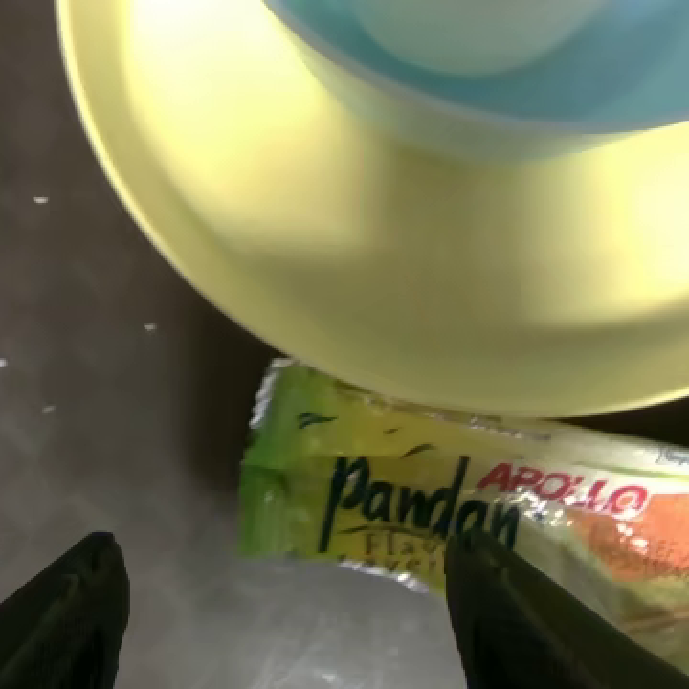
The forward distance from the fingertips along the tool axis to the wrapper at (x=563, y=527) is 3cm.
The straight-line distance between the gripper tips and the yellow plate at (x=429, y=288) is 7cm.
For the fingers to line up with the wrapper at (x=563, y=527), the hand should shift 6cm right.
